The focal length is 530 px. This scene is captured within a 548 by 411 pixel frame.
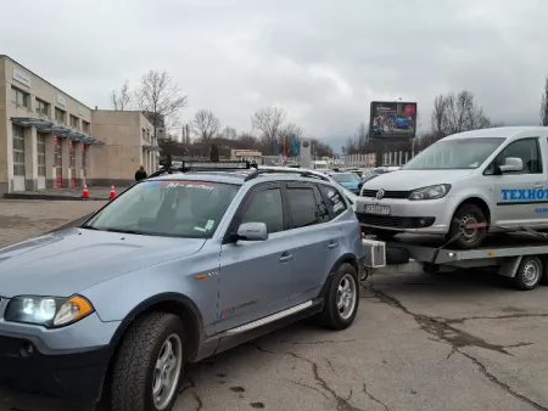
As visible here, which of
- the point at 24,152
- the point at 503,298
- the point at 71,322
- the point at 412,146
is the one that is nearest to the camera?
the point at 71,322

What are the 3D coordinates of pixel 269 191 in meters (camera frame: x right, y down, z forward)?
(-0.04, -0.13, 5.06)

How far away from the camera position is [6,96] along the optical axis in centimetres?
2424

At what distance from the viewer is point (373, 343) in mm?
5477

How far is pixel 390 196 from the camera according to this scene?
302 inches

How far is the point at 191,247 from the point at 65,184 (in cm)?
3650

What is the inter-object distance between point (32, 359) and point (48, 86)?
32.8 meters

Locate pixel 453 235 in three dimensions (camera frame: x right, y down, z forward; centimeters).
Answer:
(244, 41, 729)

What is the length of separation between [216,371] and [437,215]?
12.9 feet

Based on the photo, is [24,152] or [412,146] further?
[412,146]

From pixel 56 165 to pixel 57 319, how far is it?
3547 centimetres

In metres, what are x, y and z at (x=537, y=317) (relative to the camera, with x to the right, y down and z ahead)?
(3.26, 1.40, 6.64)

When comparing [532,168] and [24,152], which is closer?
[532,168]

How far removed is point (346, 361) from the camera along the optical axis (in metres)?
4.91

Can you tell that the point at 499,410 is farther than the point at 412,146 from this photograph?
No

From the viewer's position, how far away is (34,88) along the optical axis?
29.3 meters

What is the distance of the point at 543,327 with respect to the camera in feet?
20.4

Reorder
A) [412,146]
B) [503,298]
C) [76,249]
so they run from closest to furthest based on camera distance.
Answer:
1. [76,249]
2. [503,298]
3. [412,146]

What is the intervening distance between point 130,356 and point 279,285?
1.80 metres

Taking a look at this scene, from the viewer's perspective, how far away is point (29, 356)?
117 inches

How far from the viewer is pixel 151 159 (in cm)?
5934

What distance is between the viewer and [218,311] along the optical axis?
4011 millimetres

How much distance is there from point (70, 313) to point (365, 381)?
2556mm
